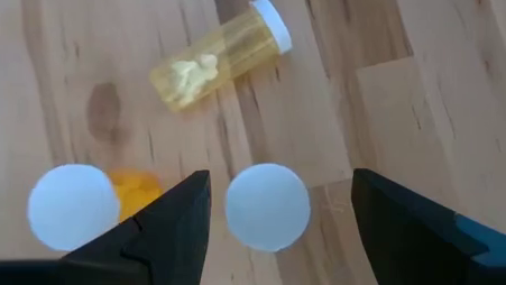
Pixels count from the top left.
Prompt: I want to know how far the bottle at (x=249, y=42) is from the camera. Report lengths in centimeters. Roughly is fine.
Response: It's 17 centimeters away.

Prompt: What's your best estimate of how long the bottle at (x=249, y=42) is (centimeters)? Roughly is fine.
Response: That's around 7 centimeters.

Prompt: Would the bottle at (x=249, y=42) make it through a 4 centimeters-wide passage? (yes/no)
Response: yes

